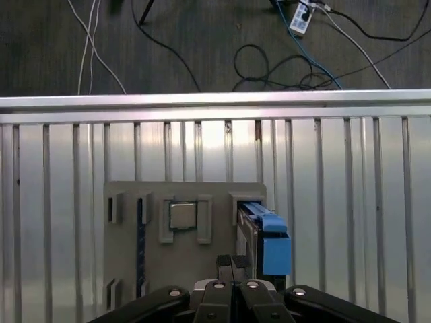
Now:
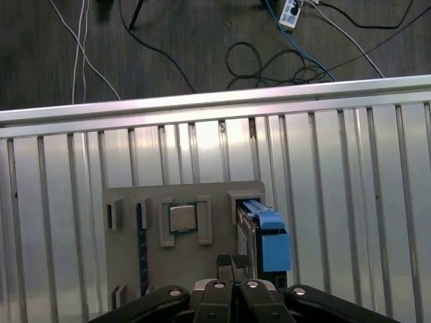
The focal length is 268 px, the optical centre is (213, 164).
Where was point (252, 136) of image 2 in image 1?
[257, 139]
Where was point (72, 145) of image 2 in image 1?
[77, 136]
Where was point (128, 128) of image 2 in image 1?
[135, 122]
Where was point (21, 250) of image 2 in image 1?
[19, 237]
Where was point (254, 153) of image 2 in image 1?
[259, 156]
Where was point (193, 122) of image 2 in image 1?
[200, 120]
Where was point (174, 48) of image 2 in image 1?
[183, 46]
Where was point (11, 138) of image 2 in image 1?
[17, 125]
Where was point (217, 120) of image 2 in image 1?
[223, 120]
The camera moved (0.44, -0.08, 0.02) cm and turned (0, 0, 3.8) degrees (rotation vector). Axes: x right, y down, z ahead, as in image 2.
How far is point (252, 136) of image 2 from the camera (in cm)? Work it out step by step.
Match in image 1: (257, 139)
Lens distortion: small
Corrected for the turn = (257, 139) rotated by (0, 0, -3.8) degrees = (255, 136)
Shift in x = 255 − 252 = 3 px, too small to triangulate
Depth ≈ 36.2 cm
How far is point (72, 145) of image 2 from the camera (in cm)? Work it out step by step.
Match in image 1: (77, 136)
Lens distortion: small
Corrected for the turn = (77, 136) rotated by (0, 0, -3.8) degrees = (75, 145)
Shift in x = 75 − 72 = 3 px, too small to triangulate
Depth ≈ 35.3 cm
